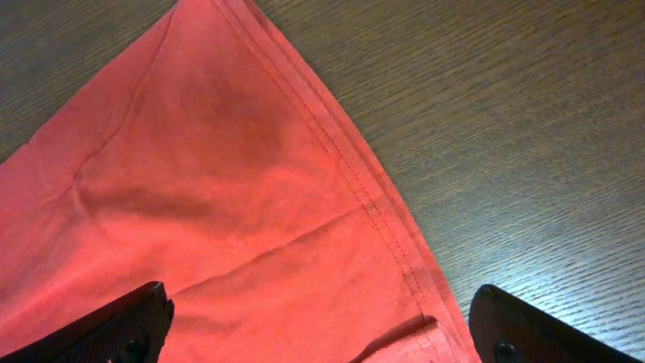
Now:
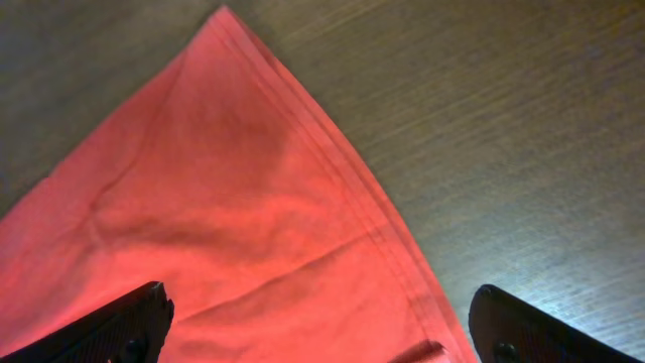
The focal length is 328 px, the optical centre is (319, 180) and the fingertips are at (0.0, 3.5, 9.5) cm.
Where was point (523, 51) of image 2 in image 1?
[522, 14]
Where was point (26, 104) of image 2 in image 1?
out of view
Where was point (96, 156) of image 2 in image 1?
[78, 122]
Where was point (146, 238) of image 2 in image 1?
[133, 208]
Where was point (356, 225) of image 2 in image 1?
[350, 197]
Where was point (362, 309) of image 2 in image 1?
[355, 282]
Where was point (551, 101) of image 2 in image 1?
[550, 68]
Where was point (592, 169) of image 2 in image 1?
[591, 139]
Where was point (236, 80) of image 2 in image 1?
[227, 43]
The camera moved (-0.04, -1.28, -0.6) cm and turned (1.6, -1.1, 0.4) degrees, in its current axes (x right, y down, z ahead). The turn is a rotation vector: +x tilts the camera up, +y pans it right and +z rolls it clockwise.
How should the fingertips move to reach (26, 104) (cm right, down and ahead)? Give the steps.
In image 1: out of view, so can't triangulate
Depth ~ 21.7 cm
Right of the camera ~ -19.6 cm
Down from the camera ~ -5.1 cm
Offset = (right, down, depth) - fingertips = (-19.6, -5.1, 21.7) - (0.0, 3.5, 9.5) = (-19.6, -8.6, 12.2) cm
Between the fingers? no
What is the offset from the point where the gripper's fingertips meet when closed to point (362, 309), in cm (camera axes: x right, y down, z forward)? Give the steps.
In image 1: (355, 282)
Lens distortion: small
Corrected for the turn = (355, 282) rotated by (-1.6, 1.1, -0.4) degrees = (362, 292)
Disparity in y = 292 - 309 = -17 px
Pixels from centre = 292 - 180 = 112 px
Depth = (focal length * move down - pixels from centre * move ahead) / disparity = (328 * (-1.28) - 112 * (-0.6)) / (-17) = (-419.84 - (-67.2)) / (-17) = -352.64 / (-17) = 20.7 cm
Right of the camera = (x - centre x) * depth / focal length = (362 - 319) * 20.7 / 328 = 2.7 cm
Down from the camera = (y - centre y) * depth / focal length = (309 - 180) * 20.7 / 328 = 8.1 cm
Offset = (right, down, depth) - fingertips = (2.7, 8.1, 20.7) - (0.0, 3.5, 9.5) = (2.7, 4.6, 11.2) cm
Between the fingers? no
